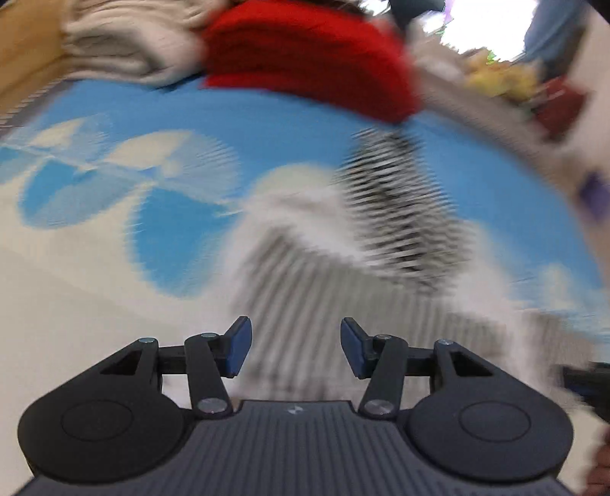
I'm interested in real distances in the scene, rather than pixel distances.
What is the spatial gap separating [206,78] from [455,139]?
769mm

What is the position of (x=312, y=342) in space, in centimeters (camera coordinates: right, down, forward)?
(1.2, 9.1, 28.6)

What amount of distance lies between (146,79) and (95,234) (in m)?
0.55

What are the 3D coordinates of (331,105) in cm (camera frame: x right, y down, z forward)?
(8.1, -39.6, 66.7)

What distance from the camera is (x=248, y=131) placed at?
0.52 meters

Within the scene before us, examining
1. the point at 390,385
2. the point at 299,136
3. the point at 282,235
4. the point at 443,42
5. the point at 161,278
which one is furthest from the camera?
the point at 443,42

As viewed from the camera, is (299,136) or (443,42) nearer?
(299,136)

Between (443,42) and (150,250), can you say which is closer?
(150,250)

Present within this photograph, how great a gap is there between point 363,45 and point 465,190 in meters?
0.41

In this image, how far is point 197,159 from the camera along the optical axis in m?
0.44

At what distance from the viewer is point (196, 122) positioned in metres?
0.52

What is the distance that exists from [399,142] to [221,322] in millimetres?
519

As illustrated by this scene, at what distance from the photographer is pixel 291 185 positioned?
17.22 inches

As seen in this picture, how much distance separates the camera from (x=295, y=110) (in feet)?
2.00

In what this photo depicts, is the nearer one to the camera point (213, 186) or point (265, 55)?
point (213, 186)

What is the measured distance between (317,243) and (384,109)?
502 mm

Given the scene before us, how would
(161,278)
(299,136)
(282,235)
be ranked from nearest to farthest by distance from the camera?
(161,278), (282,235), (299,136)

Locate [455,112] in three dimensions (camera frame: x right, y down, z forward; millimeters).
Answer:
(639, -592, 929)

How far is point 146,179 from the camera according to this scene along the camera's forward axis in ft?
1.29

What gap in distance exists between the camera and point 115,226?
329 millimetres

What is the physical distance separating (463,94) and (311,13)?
831 millimetres

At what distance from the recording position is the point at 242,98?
607 mm

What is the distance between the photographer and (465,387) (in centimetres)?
6.0
